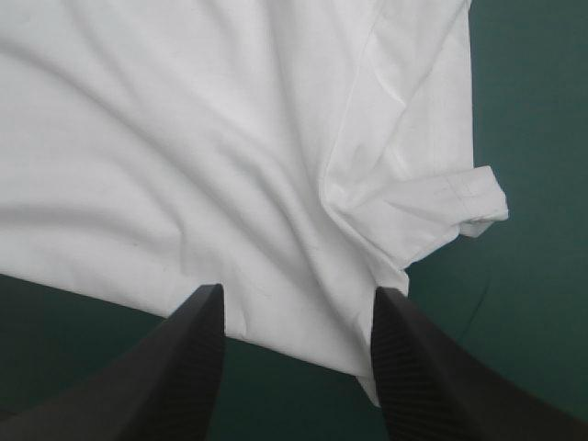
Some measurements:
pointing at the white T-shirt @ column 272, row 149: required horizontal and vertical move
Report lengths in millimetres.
14 millimeters to the left / 5 millimeters up

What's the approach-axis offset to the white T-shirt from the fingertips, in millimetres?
162 millimeters

